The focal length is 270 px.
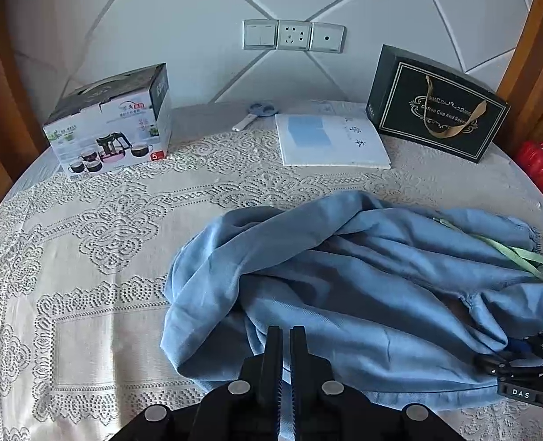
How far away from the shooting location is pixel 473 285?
276 mm

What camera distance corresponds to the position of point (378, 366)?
219mm

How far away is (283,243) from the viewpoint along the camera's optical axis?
288 mm

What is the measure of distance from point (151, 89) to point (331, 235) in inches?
13.53

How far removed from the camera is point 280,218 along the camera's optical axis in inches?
12.16

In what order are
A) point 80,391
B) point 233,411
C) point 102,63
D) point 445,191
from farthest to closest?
point 102,63 > point 445,191 > point 80,391 > point 233,411

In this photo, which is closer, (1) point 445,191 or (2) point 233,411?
(2) point 233,411

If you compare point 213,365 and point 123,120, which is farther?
point 123,120

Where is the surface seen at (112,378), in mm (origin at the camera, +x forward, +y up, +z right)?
(224, -164, -180)

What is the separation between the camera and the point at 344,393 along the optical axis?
0.219ft

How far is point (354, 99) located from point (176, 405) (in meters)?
0.873

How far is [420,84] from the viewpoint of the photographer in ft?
1.391

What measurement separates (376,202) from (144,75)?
42.5 cm

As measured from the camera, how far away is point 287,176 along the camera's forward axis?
1.403 ft

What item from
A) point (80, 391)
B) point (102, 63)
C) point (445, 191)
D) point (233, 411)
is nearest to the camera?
point (233, 411)

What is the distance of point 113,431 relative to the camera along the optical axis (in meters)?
0.183

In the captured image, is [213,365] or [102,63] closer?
[213,365]

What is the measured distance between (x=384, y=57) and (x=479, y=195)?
1.143 ft

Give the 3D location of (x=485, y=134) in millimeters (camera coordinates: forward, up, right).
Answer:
(457, 219, 476)

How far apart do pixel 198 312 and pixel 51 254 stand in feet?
0.992

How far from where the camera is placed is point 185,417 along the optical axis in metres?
0.062

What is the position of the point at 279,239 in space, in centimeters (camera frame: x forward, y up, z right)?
(28.8, -2.0, 0.8)

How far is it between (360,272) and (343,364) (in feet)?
0.354
